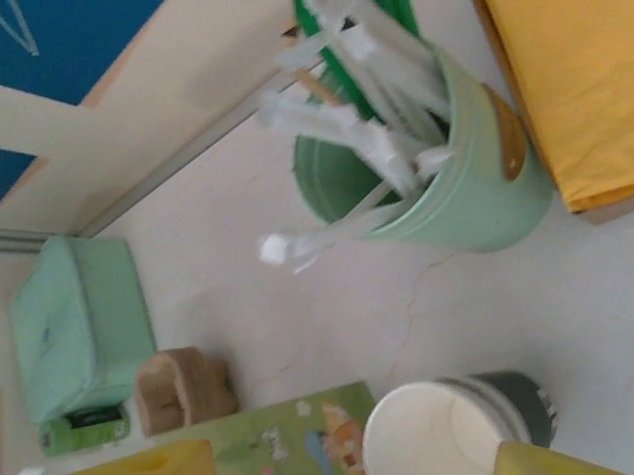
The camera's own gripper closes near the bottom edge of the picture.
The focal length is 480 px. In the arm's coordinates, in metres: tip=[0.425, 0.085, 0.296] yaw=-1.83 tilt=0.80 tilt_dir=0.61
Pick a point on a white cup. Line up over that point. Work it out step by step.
White cup: at (429, 457)
Where the gripper would land: (614, 348)
Offset right in the image ≈ -0.094 m
Offset up in the image ≈ -0.071 m
Image right, in the arm's axes = (cos(yaw), sin(yaw)) = (cos(-1.83), sin(-1.83)) = (-0.256, -0.967)
Image up, in the arm's axes = (-sin(yaw), cos(yaw)) = (0.967, -0.256)
Move = offset right × image right + offset up × image up = -0.094 × (-0.256, -0.967) + (-0.071) × (0.967, -0.256) = (-0.045, 0.109) m
New position = tip + move = (0.425, 0.085) + (-0.045, 0.109) = (0.380, 0.194) m
Length of the move = √((-0.045)² + 0.109²) = 0.118 m
Already lined up (within 0.02 m)? 0.118 ≥ 0.02, so no
